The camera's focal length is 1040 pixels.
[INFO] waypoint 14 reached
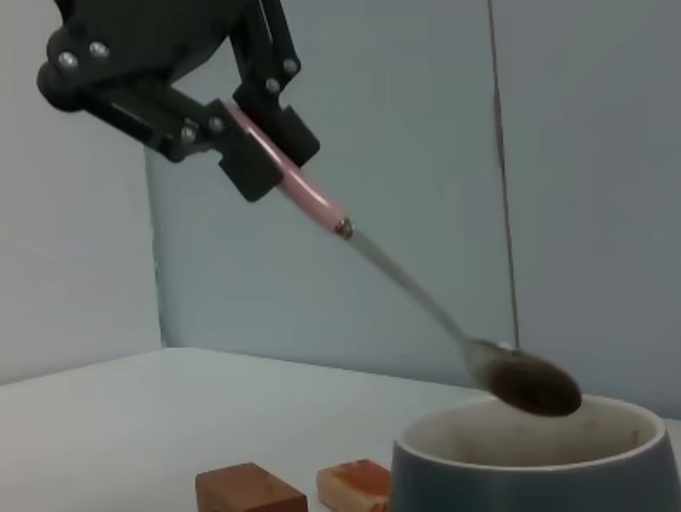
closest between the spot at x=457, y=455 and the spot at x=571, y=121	the spot at x=457, y=455
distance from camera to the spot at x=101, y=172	927 mm
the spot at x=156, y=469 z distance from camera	602 mm
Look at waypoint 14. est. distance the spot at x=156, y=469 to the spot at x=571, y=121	324 mm
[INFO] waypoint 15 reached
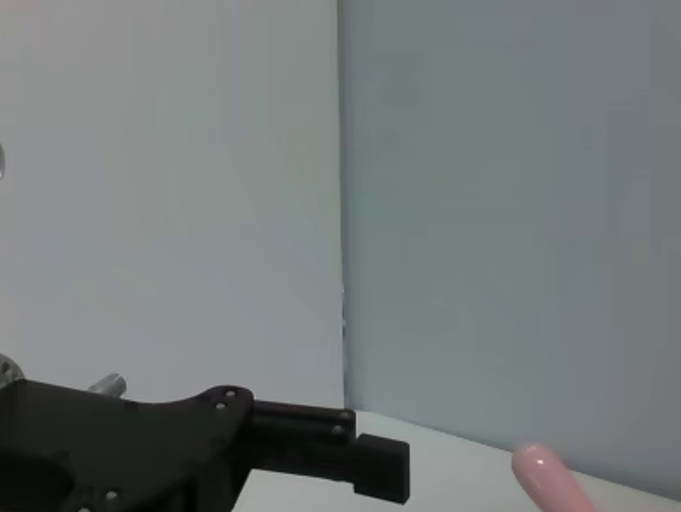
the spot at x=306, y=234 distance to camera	937 mm
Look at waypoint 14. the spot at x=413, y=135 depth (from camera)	736 mm
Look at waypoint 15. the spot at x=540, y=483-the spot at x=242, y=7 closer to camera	the spot at x=540, y=483
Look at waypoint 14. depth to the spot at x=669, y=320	621 mm
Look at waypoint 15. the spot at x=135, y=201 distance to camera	856 mm
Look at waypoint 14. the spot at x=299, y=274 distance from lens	842 mm
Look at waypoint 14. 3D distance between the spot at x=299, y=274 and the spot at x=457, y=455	501 mm
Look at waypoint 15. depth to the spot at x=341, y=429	355 mm
